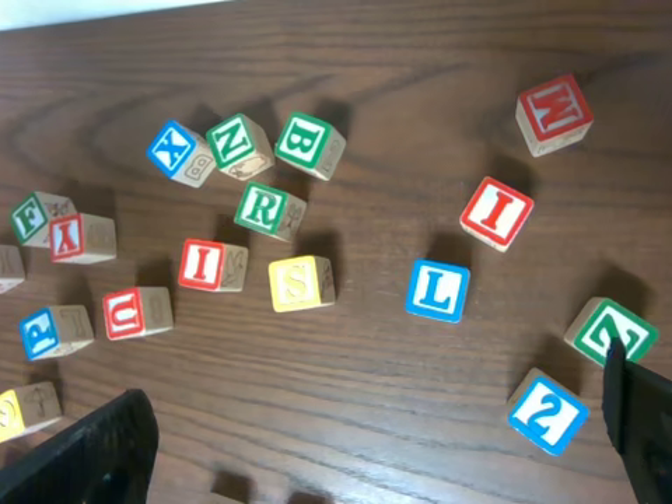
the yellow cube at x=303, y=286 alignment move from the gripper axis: left 4 cm, down 6 cm
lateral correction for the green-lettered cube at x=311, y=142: left
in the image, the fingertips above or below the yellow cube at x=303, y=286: below
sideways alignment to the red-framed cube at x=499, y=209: right 7 cm
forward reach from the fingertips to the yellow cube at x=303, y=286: 16 cm
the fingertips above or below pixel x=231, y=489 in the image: above
